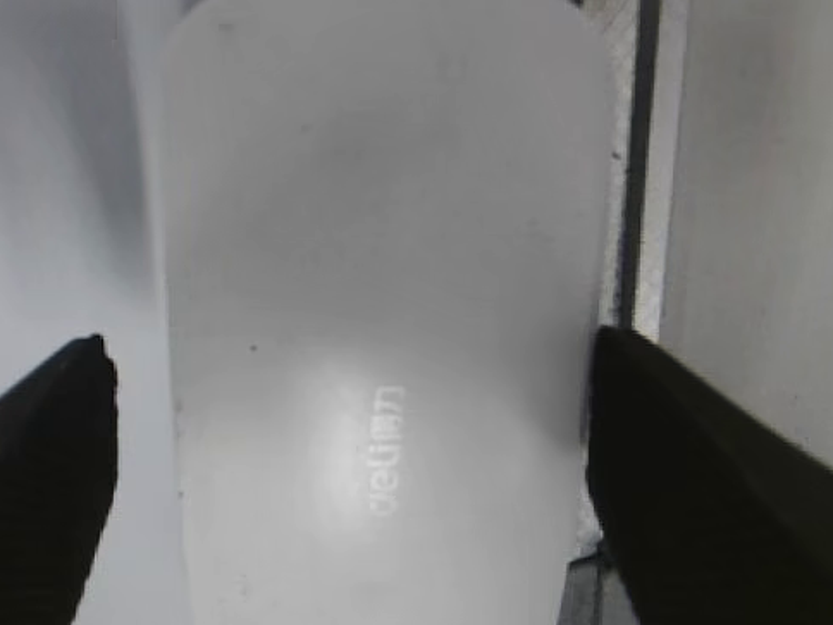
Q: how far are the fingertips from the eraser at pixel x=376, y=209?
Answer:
26 millimetres away.
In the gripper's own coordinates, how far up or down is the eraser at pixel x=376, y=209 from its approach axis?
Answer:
Shift 23 millimetres up.
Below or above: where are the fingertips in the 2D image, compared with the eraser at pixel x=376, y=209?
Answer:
In the 2D image, the fingertips are below the eraser at pixel x=376, y=209.
